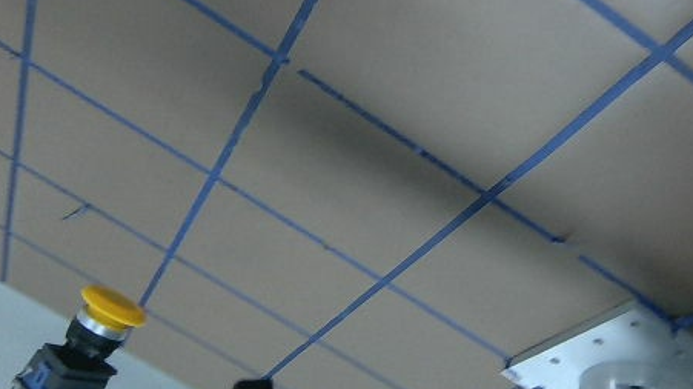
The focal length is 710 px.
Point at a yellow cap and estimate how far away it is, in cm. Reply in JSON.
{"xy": [109, 306], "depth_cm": 53.2}
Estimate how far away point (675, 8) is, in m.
0.498
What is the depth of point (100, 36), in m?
0.721
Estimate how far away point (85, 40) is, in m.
0.736
